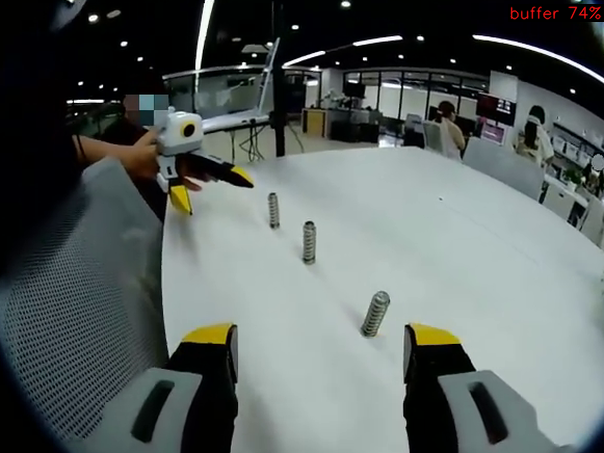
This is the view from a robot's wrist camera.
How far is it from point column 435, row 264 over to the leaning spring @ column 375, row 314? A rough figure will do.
16 cm
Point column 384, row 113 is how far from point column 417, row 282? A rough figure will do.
612 cm
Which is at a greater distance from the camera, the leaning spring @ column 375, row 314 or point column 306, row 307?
Point column 306, row 307
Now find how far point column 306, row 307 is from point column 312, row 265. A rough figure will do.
7 cm
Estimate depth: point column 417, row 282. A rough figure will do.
25 cm
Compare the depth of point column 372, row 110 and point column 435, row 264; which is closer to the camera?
Point column 435, row 264
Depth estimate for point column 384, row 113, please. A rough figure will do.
509 cm
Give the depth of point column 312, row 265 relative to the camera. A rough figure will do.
28 cm
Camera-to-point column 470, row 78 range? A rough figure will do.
306 cm
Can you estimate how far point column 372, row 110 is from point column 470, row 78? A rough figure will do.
277 cm
